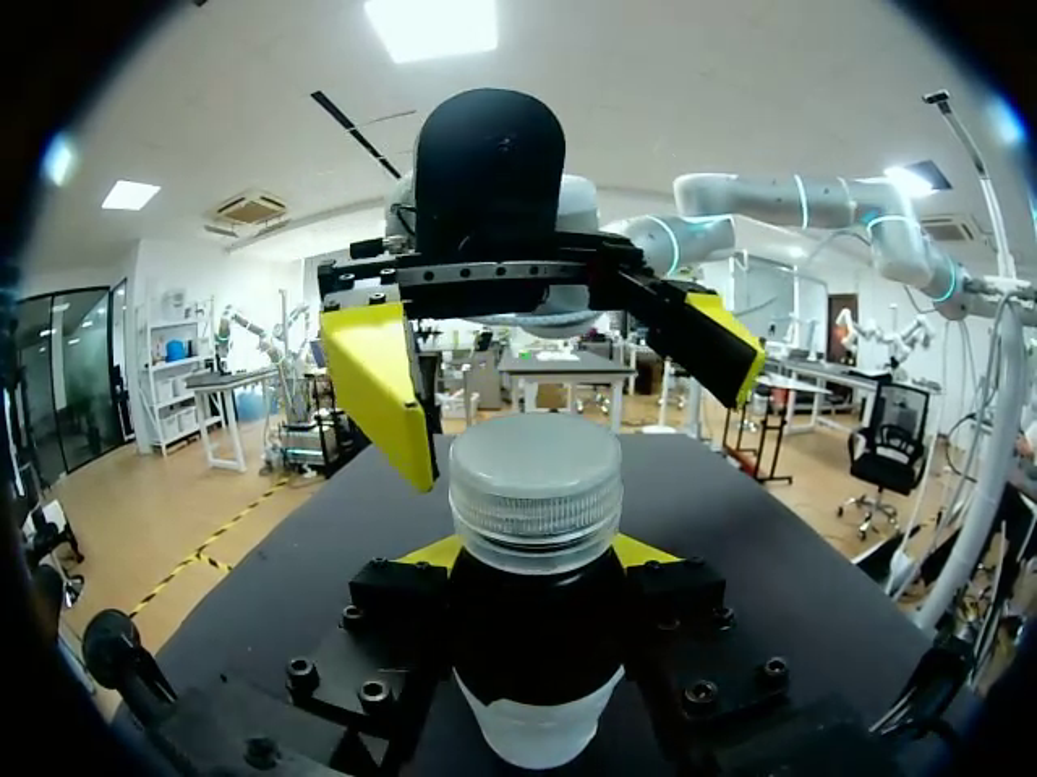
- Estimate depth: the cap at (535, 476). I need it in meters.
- 0.074 m.
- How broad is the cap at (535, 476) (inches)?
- 1.7 in.
